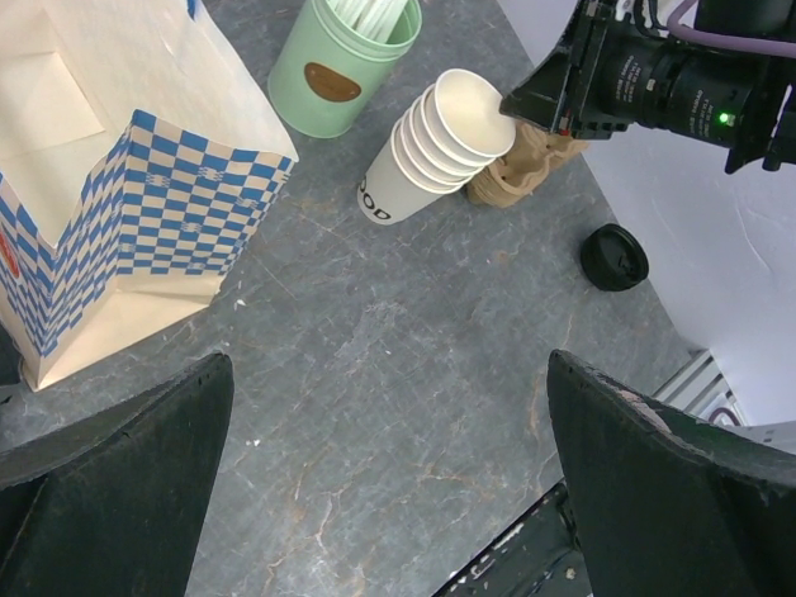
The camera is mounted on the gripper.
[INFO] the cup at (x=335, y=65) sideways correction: 5.0cm left
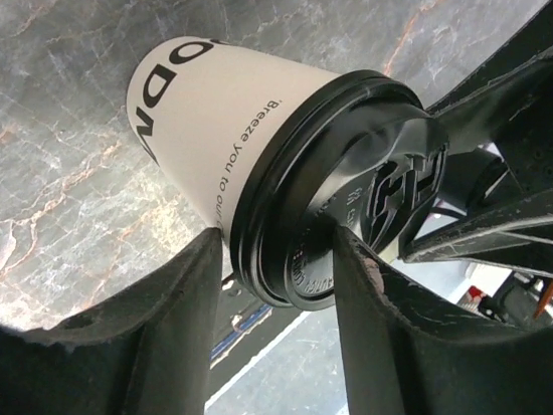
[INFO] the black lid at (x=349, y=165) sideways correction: 2.1cm right
